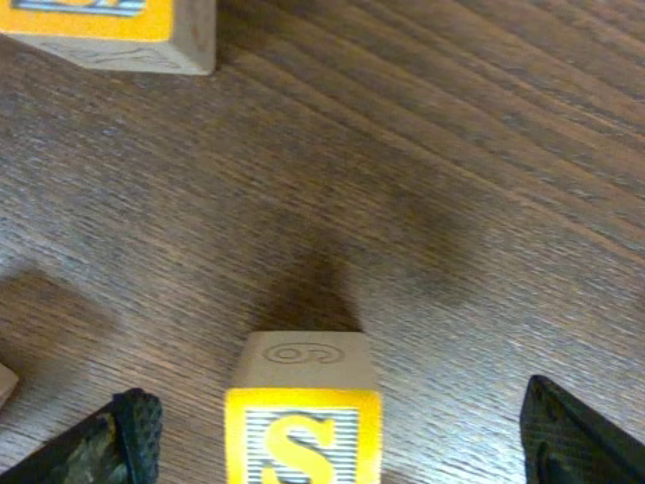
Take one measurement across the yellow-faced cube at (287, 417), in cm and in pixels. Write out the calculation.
True size: about 3.0 cm
Edges: (226, 417), (379, 417)
Size in pixels = 379 - 226 = 153 px
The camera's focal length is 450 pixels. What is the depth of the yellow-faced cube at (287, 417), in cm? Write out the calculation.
Depth = focal length * true size / size in pixels = 450 * 3.0 / 153 = 8.8 cm
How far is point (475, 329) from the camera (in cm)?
11.9
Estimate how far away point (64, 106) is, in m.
0.108
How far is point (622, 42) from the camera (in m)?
0.106
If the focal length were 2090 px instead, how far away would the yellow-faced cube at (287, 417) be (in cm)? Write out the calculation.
Depth = focal length * true size / size in pixels = 2090 * 3.0 / 153 = 41.0 cm
